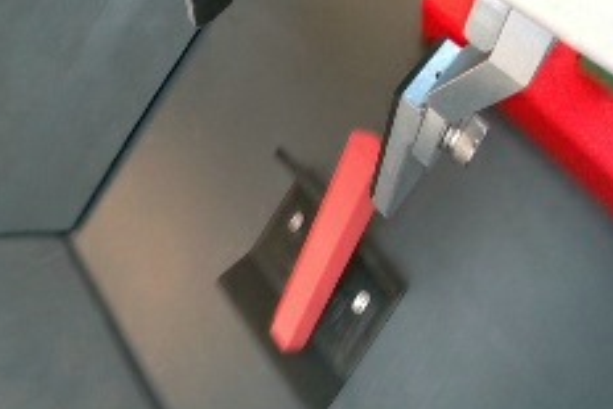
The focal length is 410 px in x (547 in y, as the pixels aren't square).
breadth of the bar near x=328, y=249 ... 3.3 cm
the bar near x=328, y=249 depth estimate ... 28.2 cm
